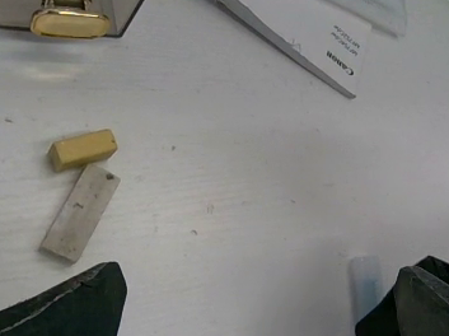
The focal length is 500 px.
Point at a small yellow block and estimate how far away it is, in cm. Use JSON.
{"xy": [88, 148], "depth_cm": 27.1}
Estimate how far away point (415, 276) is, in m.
0.132
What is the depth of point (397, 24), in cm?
44.8
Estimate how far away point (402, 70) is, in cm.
45.4
